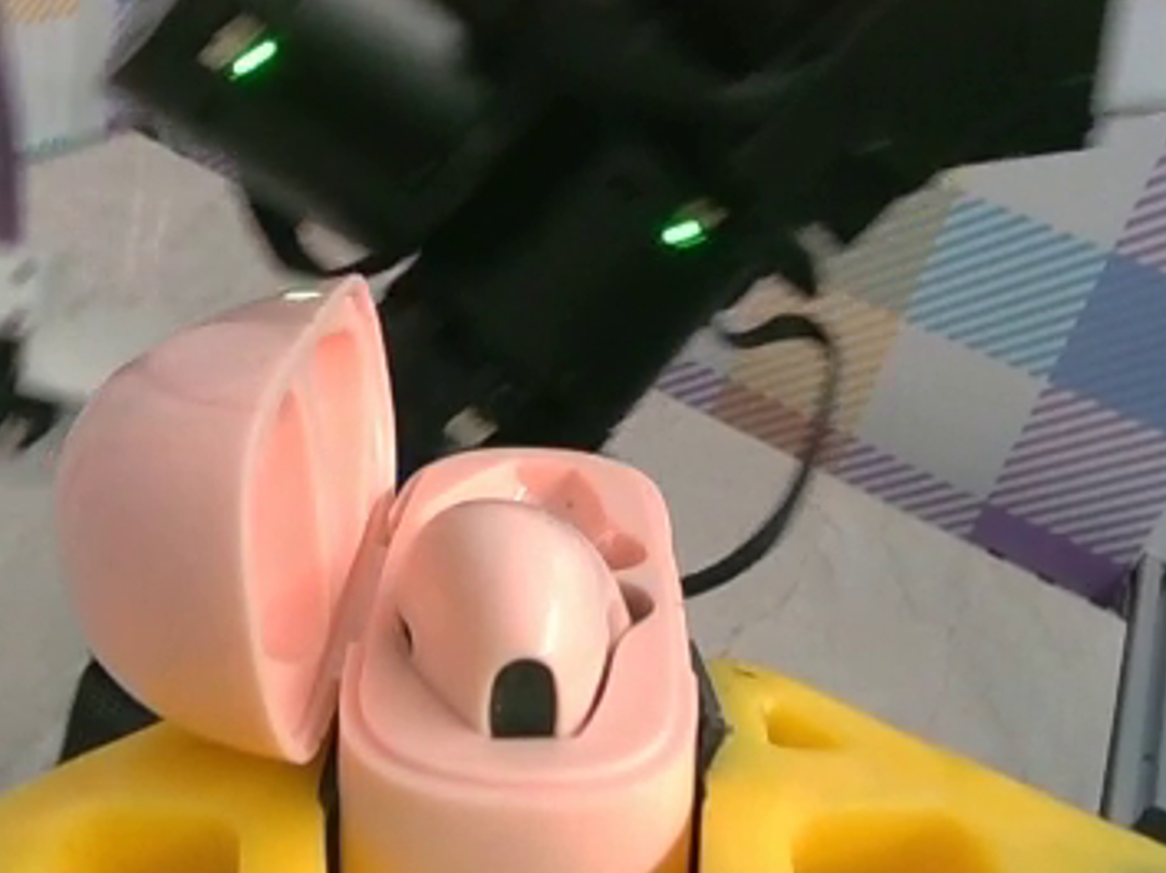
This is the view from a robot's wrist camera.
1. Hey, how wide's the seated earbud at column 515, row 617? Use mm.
13
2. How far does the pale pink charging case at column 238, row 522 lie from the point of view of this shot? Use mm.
65
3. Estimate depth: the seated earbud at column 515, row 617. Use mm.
68
